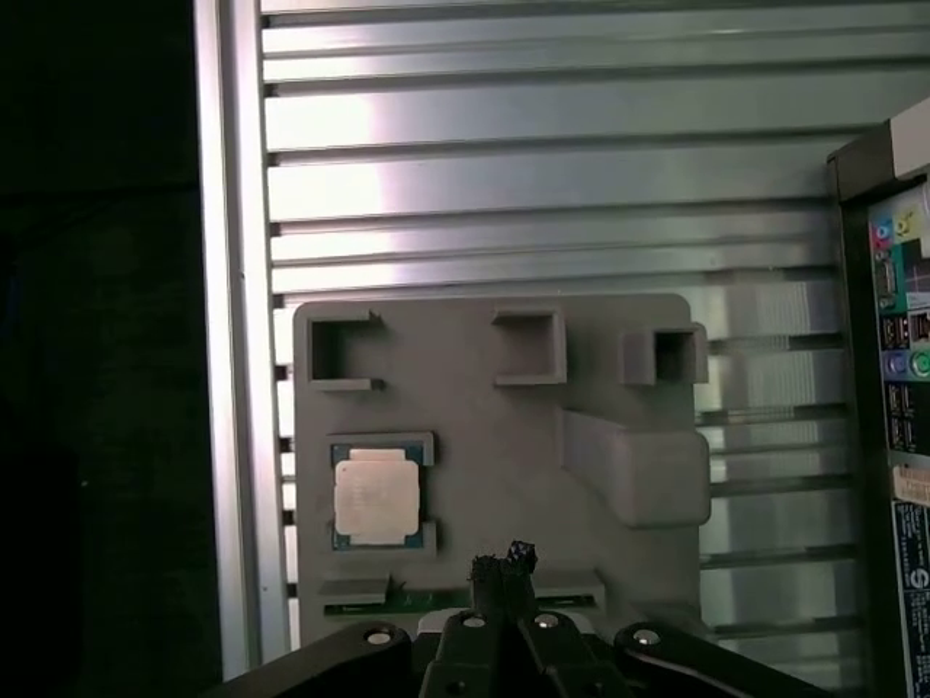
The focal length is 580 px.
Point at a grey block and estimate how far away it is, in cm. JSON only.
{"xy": [650, 476], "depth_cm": 17.5}
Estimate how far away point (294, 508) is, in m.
0.317
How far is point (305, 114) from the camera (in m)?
0.323
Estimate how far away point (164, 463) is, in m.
1.143
